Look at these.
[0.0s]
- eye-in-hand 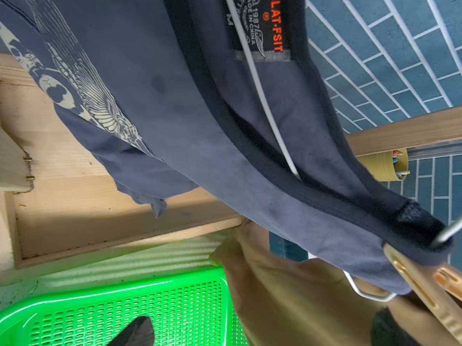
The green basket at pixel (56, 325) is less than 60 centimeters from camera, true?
yes
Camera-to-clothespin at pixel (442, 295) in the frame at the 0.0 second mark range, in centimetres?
approximately 10.9 centimeters
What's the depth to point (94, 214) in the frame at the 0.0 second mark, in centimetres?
approximately 37.3 centimeters
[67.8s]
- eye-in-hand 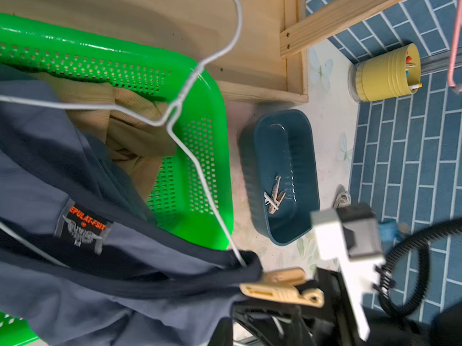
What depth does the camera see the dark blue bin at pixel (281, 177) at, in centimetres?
approximately 53.2 centimeters
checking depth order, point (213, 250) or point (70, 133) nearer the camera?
point (213, 250)
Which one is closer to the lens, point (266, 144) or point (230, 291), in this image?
point (230, 291)
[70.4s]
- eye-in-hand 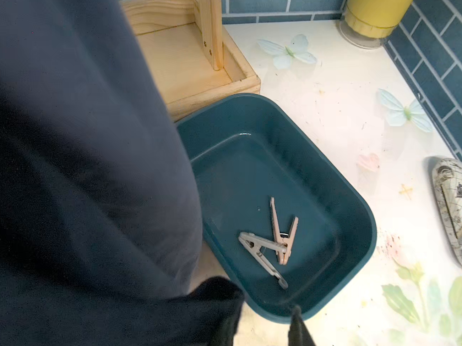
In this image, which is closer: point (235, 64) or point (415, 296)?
point (415, 296)
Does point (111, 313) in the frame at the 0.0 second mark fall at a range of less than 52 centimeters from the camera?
yes
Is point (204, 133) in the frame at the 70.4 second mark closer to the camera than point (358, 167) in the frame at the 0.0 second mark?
no
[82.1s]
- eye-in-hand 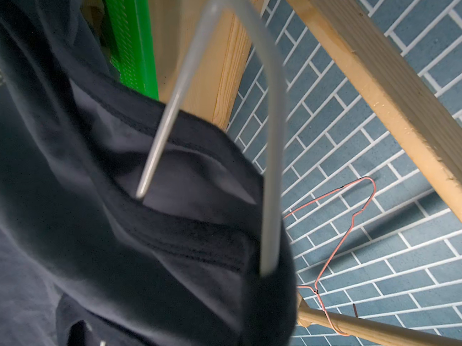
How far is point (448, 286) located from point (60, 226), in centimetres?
approximately 60.2 centimeters
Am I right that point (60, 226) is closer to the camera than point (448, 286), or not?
yes
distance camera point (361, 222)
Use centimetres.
approximately 49.6 centimeters
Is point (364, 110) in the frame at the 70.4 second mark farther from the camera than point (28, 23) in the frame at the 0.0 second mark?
yes
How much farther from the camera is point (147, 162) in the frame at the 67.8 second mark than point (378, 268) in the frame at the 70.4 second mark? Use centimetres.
8.7 centimeters
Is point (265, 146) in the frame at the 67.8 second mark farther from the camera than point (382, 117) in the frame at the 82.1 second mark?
yes
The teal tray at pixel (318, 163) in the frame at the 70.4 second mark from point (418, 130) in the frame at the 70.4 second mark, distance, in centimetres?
approximately 24.2 centimeters
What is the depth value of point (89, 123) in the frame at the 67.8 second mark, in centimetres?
approximately 30.3 centimeters
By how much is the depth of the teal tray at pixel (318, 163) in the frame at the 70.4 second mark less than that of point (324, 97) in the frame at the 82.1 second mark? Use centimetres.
19.8 centimeters
